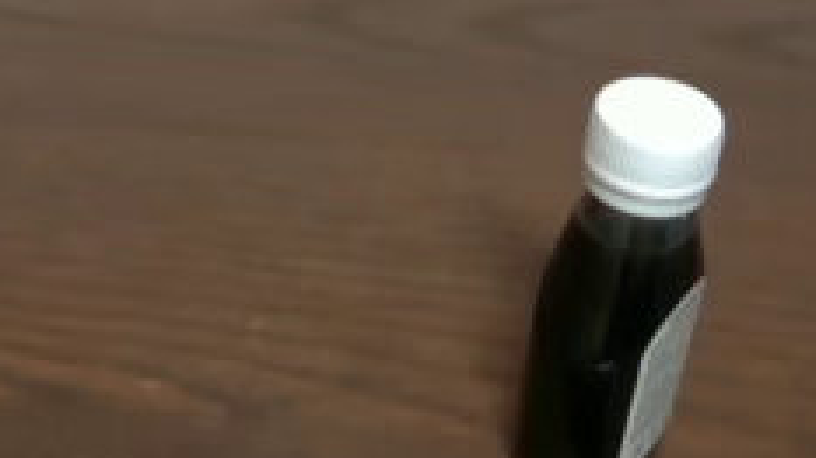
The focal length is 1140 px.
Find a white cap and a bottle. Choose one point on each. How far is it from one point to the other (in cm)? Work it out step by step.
White cap: pixel (656, 124), depth ≈ 25.6 cm
Bottle: pixel (625, 274), depth ≈ 26.7 cm
Gap in the image plane ≈ 3.6 cm
Depth gap = 26.7 − 25.6 = 1.1 cm
Straight-line distance = √(gap in the image plane² + depth gap²) = √(3.6² + 1.1²) = 3.8 cm
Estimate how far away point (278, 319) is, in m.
0.36
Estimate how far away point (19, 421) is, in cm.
32.2
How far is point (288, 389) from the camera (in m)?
0.33
